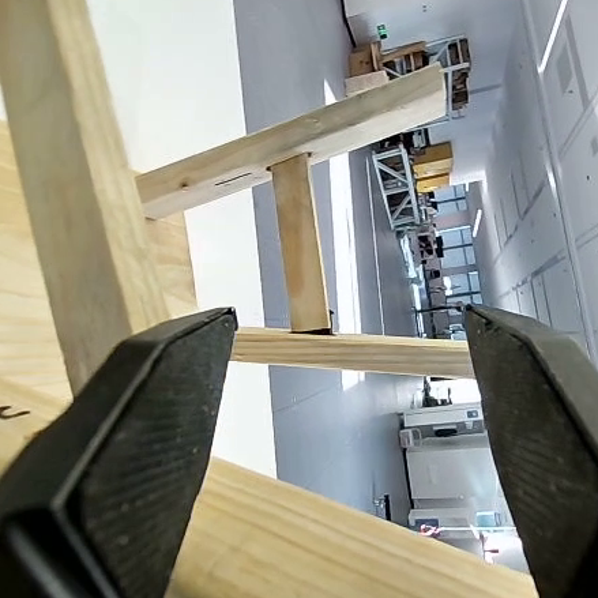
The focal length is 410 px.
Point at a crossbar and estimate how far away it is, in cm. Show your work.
Location: (352, 350)
Edges: (352, 370), (355, 334)
Size in the image = √((355 − 352)² + (370 − 334)²) = 36 px
Physical size ≈ 2.1 cm
Depth = focal length × physical size ÷ size in the image = 410 × 2.1 ÷ 36 = 23.9 cm
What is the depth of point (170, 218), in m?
0.311
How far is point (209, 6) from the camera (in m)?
0.459
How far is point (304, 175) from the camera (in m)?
0.251
